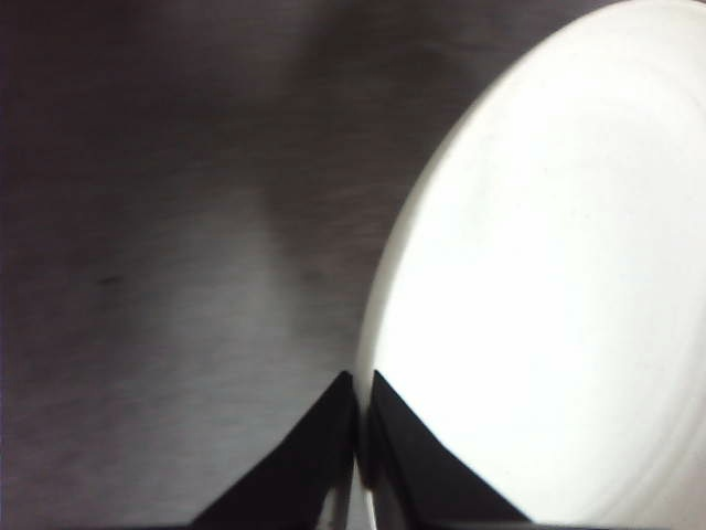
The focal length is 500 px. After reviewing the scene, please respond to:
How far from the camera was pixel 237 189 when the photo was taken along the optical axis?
18.3cm

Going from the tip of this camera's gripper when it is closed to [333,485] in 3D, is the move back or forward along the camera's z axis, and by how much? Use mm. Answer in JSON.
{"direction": "back", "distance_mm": 36}

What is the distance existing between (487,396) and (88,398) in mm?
131

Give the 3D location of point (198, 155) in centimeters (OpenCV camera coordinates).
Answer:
(-5.7, -3.8, 17.5)

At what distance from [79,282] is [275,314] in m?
0.068

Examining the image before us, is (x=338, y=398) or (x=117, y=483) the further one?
(x=117, y=483)

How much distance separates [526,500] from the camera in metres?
0.151

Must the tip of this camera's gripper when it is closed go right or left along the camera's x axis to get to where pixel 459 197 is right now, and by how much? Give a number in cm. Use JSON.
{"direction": "right", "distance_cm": 2.3}

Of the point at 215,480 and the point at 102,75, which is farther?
the point at 215,480

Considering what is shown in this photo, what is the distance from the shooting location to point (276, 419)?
0.668 feet

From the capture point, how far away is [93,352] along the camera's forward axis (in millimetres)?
169

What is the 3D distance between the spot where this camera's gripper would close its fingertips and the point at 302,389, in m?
0.091

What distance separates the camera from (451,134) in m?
0.108

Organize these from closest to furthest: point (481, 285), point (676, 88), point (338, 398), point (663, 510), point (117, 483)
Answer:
1. point (338, 398)
2. point (481, 285)
3. point (676, 88)
4. point (117, 483)
5. point (663, 510)

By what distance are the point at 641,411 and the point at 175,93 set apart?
200mm

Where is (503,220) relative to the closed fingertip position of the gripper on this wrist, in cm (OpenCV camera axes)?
(3.6, -4.1, 0.6)

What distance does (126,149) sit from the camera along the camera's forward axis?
16.4cm

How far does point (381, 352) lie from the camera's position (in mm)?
104

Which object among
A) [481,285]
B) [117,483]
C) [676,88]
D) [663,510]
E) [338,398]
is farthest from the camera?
[663,510]

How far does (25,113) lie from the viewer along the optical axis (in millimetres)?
150

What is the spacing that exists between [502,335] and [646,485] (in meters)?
0.121

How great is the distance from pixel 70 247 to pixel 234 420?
0.283 ft

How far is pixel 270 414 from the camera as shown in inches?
7.96

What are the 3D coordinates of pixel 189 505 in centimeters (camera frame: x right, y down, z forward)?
(-6.6, 9.1, 19.2)

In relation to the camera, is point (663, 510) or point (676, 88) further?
point (663, 510)

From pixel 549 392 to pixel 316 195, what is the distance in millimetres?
110

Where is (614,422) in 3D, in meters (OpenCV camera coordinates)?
(0.087, 0.054, 0.174)
